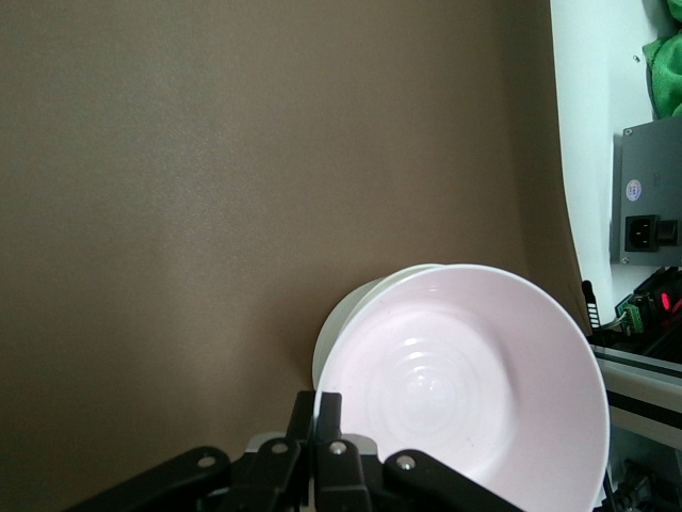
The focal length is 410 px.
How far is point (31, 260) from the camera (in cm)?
17.4
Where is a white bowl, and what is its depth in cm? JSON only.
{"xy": [463, 367], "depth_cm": 21.0}
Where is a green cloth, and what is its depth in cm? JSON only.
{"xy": [664, 52], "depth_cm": 37.1}
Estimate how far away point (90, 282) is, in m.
0.183
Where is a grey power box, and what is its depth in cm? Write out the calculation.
Pixel: (650, 194)
Edge pixels: (647, 124), (647, 265)
Apparent size = 265 - 124 = 141 px
Physical size ≈ 11.6 cm
Distance from the camera = focal length · physical size / apparent size = 410 · 11.6 / 141 = 33.7 cm
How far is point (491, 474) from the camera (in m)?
0.201
